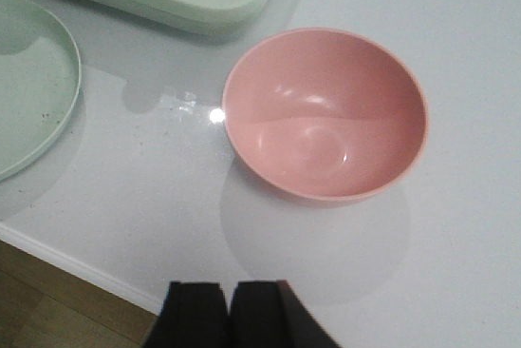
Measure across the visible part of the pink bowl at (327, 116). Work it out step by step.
Physical size ≈ 13.1 cm
Edge pixels: (225, 115), (426, 115)
Size in the image = 426 - 225 = 201 px
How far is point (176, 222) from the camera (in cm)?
33.5
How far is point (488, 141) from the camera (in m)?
0.366
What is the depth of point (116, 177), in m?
0.348
